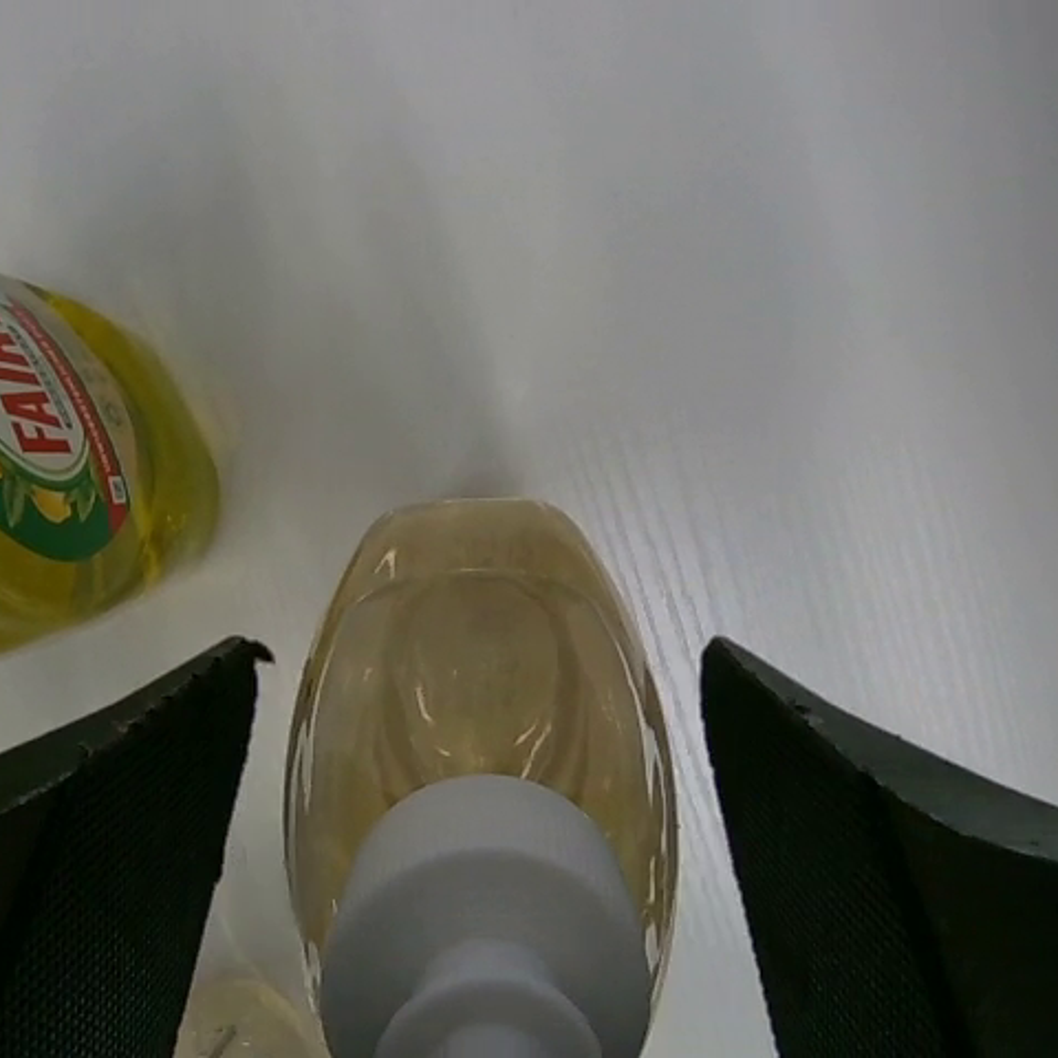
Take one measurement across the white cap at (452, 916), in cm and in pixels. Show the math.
Real size: about 2.8 cm
Opposite edges: (338, 916), (638, 916)
Size in the image = 638 - 338 = 300 px
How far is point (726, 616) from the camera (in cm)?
25.7
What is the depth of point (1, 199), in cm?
24.7
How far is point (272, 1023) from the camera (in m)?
0.257
